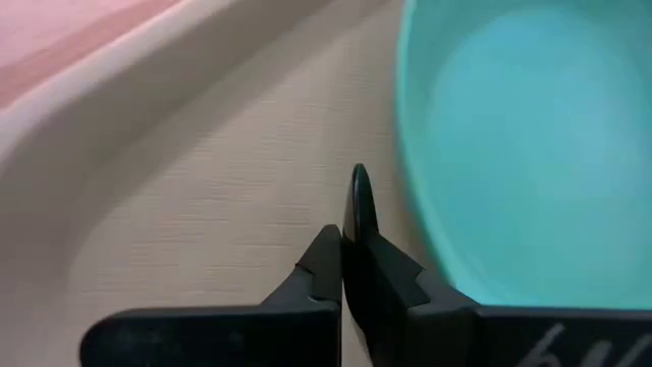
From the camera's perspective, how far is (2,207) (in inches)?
4.38

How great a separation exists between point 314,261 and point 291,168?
6.5 centimetres

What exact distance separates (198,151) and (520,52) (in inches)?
6.86

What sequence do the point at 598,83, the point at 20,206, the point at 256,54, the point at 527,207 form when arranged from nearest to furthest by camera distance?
the point at 20,206 < the point at 256,54 < the point at 527,207 < the point at 598,83

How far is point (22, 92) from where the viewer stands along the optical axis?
0.386 feet

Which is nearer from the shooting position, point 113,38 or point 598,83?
point 113,38

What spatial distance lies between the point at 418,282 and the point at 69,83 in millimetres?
139

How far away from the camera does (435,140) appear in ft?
0.51

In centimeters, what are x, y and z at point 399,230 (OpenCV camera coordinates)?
(3.2, 2.0, 14.8)

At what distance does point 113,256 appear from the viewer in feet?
0.38

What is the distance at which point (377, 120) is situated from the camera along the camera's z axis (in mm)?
154

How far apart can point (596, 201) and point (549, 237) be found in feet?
0.14

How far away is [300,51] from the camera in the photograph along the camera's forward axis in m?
0.15

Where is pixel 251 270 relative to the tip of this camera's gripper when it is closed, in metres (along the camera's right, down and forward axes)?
(-0.040, 0.014, 0.019)

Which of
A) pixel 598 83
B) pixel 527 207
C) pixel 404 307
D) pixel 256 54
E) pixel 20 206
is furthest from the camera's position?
pixel 598 83

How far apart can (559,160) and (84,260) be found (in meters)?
0.22

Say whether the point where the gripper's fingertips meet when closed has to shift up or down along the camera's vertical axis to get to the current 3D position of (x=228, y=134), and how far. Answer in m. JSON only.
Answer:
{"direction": "up", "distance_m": 0.040}

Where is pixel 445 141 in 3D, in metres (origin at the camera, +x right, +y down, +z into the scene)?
(0.056, -0.022, 0.158)

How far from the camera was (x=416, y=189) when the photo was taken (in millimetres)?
144

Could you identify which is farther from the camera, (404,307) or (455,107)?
(455,107)

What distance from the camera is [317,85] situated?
146mm

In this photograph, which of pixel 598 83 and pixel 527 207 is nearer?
pixel 527 207

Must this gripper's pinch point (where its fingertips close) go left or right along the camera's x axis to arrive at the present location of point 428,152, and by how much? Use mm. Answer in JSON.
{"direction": "right", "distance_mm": 37}

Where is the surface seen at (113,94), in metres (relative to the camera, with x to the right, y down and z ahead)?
(-0.082, -0.035, 0.125)

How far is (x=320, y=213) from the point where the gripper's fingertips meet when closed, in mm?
35

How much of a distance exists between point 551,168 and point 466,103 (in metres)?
0.06

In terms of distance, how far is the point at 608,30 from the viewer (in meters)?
0.20
